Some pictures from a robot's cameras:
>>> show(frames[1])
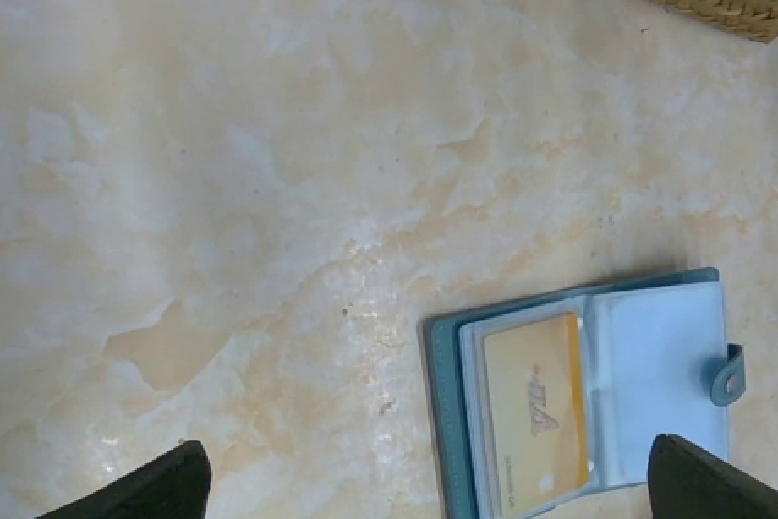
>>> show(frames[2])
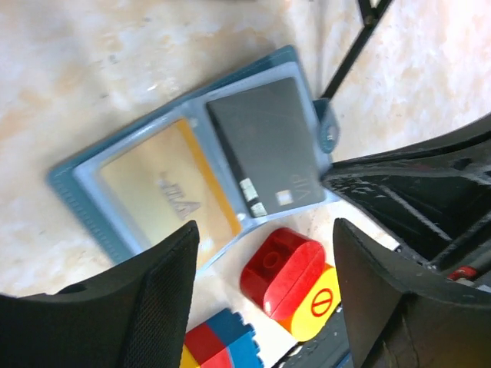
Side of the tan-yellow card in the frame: left.
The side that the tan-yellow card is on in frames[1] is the right.
